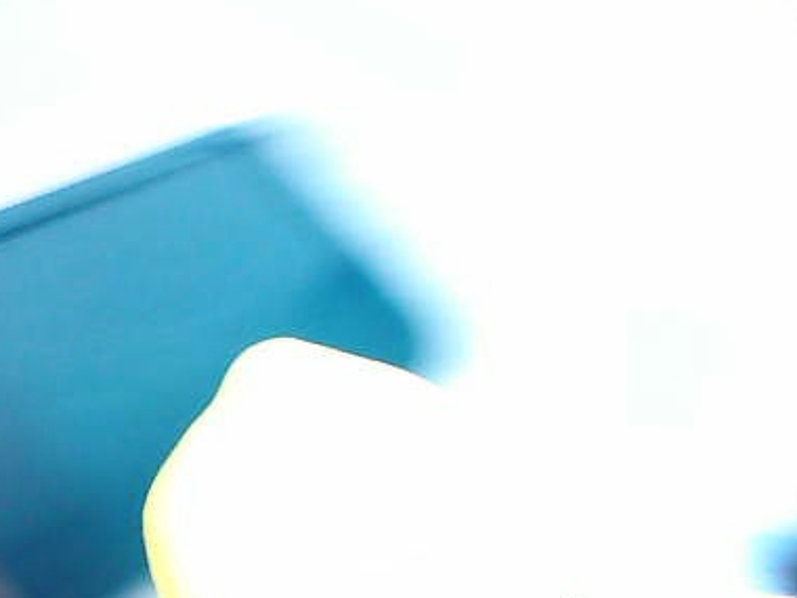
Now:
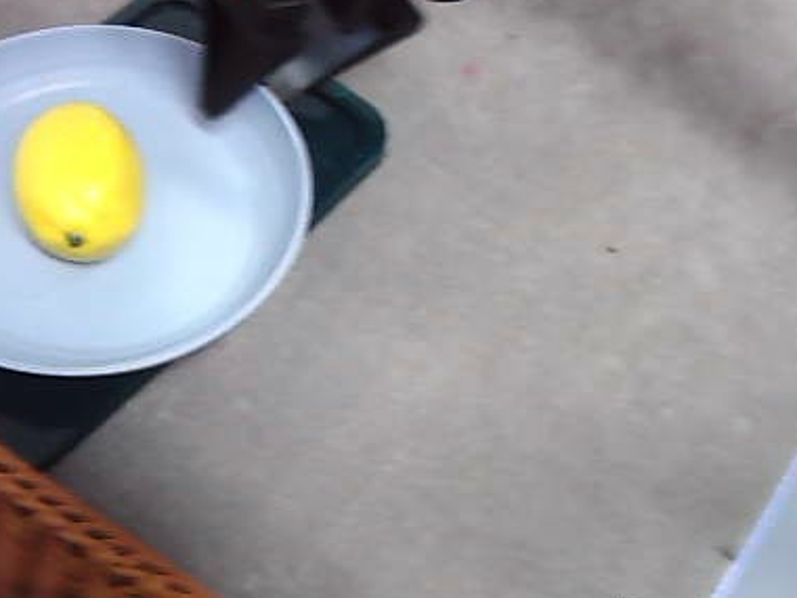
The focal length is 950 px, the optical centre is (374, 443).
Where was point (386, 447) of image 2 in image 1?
out of view
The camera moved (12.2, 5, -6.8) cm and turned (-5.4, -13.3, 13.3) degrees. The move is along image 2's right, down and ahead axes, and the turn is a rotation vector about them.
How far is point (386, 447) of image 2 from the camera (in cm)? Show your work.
Same point in image 1: out of view, so can't triangulate
Depth: about 42.5 cm
